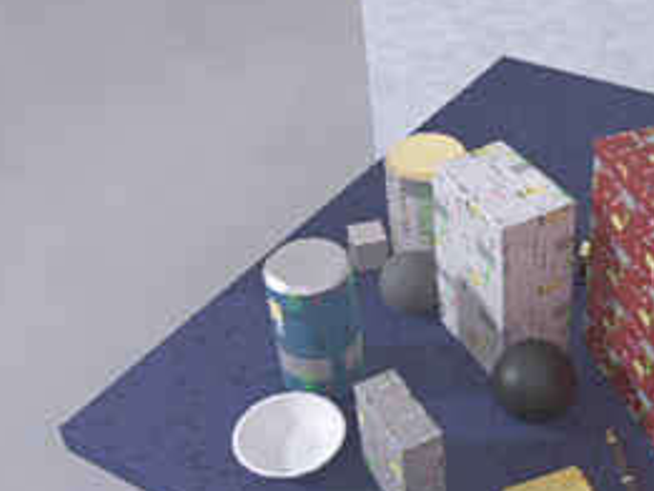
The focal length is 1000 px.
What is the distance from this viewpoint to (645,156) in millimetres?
684

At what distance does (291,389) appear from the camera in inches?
31.92

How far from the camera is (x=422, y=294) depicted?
847 mm

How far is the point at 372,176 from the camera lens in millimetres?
1063

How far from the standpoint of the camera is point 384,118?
2.375 meters

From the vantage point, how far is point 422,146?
35.18 inches

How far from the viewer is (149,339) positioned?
1231mm

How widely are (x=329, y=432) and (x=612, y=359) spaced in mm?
229

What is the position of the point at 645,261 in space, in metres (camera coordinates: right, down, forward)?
(0.220, 0.011, 0.673)

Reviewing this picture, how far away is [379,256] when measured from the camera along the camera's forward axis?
931 mm

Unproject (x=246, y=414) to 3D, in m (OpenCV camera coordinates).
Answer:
(-0.060, 0.130, 0.780)

